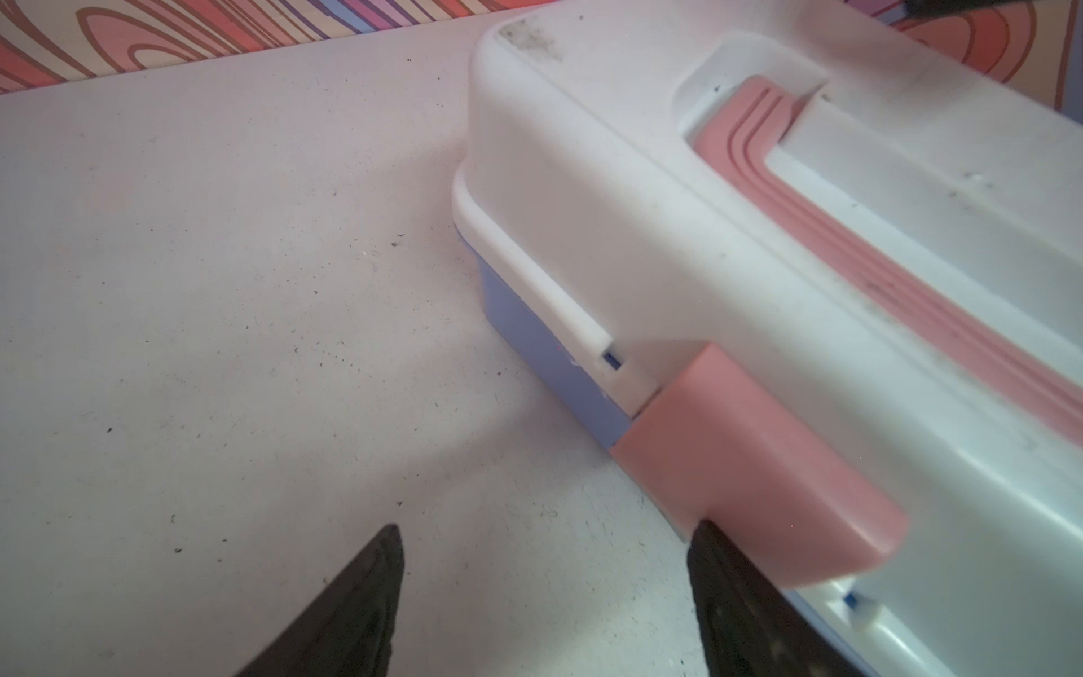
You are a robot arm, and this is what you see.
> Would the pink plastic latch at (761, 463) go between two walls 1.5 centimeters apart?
nope
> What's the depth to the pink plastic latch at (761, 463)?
approx. 76 millimeters
